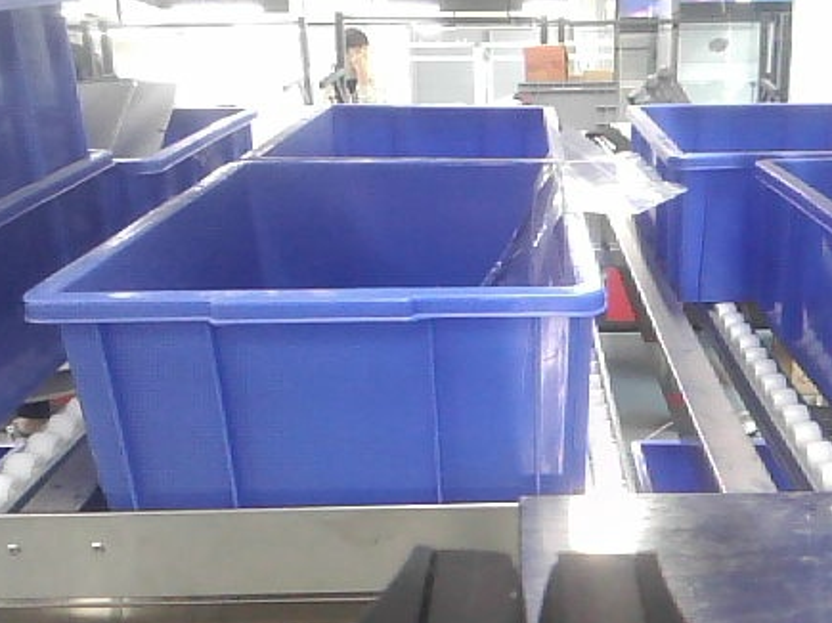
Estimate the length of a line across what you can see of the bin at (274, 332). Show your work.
True size ≈ 31.5 cm
Edge pixels: (64, 336), (592, 326)
Size in the image = √((592 - 64)² + (336 - 326)²) = 528 px
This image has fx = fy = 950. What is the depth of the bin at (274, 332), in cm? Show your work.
Depth = focal length × true size / size in the image = 950 × 31.5 / 528 = 56.7 cm
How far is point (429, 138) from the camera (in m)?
1.32
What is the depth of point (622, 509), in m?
0.57
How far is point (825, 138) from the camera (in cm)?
133.1
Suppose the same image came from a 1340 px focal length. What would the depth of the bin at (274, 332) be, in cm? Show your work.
Depth = focal length × true size / size in the image = 1340 × 31.5 / 528 = 79.9 cm
